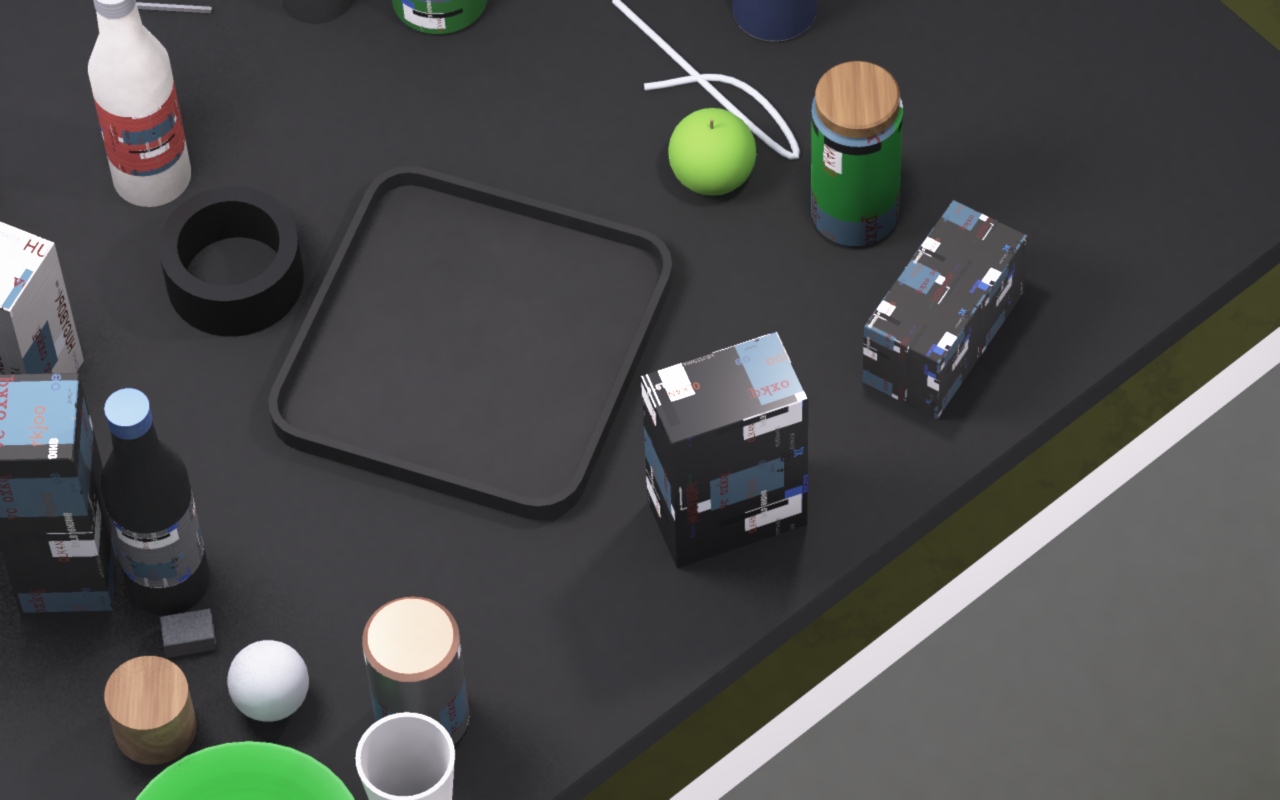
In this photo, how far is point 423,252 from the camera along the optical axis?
10.703ft

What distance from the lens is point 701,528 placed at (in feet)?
10.10

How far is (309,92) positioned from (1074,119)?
586 millimetres

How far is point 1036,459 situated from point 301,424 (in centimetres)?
96.1

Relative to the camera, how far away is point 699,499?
304.4 cm

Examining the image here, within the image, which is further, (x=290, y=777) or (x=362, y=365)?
(x=362, y=365)

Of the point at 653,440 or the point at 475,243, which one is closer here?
the point at 653,440

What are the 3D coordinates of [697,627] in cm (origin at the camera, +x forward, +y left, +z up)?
(308.7, -4.1, -16.1)

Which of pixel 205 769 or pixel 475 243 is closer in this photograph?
pixel 205 769

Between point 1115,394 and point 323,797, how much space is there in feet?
3.91

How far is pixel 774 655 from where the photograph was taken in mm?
3830

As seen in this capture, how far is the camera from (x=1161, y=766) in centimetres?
329.5

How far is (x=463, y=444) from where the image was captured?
3.17 metres

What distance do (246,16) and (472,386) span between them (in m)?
0.39

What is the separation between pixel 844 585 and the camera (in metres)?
3.11

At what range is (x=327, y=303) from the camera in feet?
10.62

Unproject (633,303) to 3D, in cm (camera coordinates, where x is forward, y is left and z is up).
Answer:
(323.2, 0.5, 7.2)
